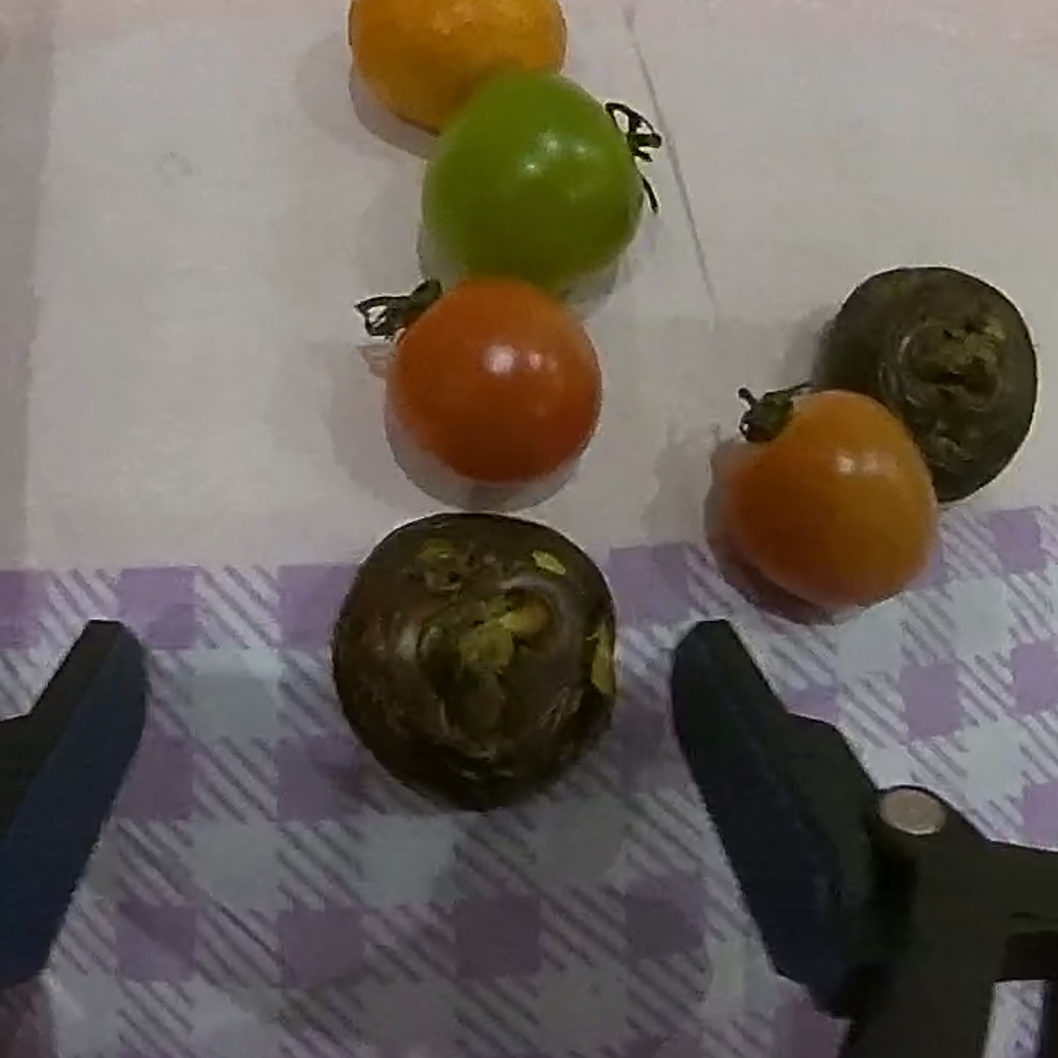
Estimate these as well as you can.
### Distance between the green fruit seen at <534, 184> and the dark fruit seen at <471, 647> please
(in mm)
roughly 67 mm

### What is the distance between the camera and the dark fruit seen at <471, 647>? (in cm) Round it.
roughly 11 cm

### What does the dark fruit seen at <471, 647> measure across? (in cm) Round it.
roughly 4 cm

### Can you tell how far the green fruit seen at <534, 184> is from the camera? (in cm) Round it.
roughly 13 cm

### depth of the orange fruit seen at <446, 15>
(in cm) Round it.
roughly 15 cm

